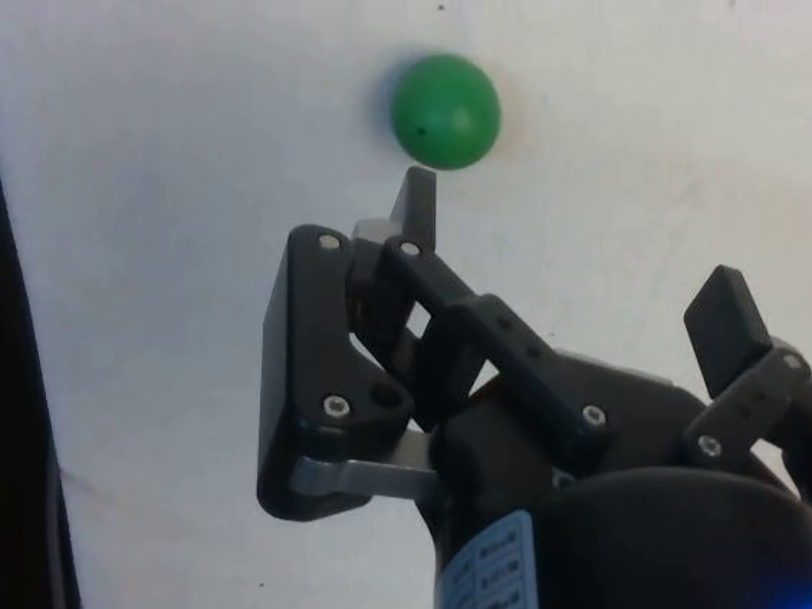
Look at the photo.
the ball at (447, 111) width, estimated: 4.3 cm
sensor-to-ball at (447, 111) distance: 33.2 cm
